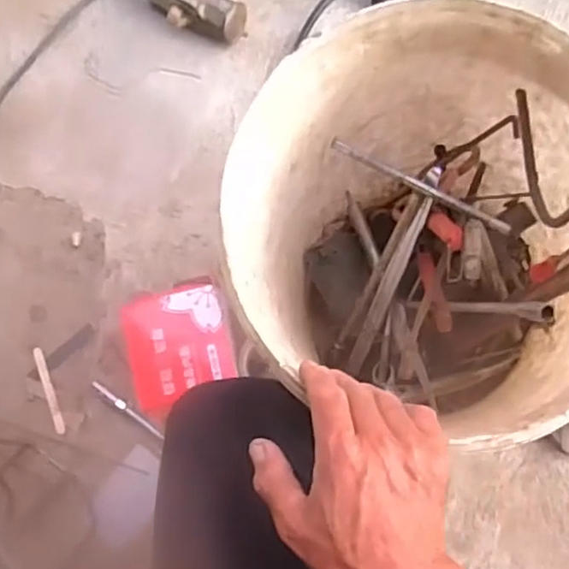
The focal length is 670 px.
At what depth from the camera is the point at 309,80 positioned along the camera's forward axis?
516 millimetres

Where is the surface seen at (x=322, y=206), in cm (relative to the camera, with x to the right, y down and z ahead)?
(4.1, -7.9, 71.1)

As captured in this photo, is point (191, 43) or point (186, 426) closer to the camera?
point (186, 426)

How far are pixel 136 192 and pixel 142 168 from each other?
35 millimetres

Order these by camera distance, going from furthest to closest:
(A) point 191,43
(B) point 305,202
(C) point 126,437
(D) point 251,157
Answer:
(A) point 191,43 → (C) point 126,437 → (B) point 305,202 → (D) point 251,157

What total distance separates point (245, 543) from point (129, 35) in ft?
2.41

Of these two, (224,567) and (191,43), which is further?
(191,43)

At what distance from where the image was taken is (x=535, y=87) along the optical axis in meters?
0.53

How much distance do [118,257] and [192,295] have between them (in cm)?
14.9

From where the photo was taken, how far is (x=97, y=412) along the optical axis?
0.82m

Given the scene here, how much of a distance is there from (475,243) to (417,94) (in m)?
0.14

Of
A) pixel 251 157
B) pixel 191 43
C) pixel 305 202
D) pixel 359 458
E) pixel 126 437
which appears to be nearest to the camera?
pixel 359 458

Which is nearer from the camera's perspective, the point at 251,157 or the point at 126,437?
the point at 251,157

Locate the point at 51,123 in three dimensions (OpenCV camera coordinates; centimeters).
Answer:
(-29.7, -20.3, 93.8)

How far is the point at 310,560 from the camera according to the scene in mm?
373

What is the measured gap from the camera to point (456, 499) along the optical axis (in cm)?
73.2

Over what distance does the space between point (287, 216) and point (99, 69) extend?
467 mm

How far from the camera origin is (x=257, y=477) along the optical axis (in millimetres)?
403

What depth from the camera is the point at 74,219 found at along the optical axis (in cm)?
89.0

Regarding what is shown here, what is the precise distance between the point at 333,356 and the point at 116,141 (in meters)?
0.41

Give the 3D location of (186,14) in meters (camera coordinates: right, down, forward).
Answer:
(-0.122, -0.347, 0.936)

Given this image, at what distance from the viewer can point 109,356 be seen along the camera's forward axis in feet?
2.73

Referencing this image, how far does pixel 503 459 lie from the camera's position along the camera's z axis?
74.7cm
